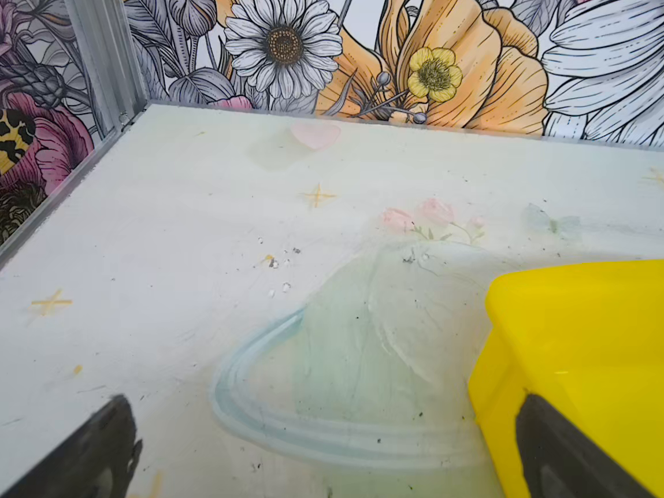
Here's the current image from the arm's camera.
depth to the point at column 519, row 205 = 0.335 m
the point at column 266, row 332 camera range = 0.245 m
depth order the point at column 650, row 255 vs the point at column 86, row 67 - farther = the point at column 86, row 67
the point at column 614, row 151 observed depth = 0.396 m
the point at column 659, row 145 distance from viewpoint = 0.442 m
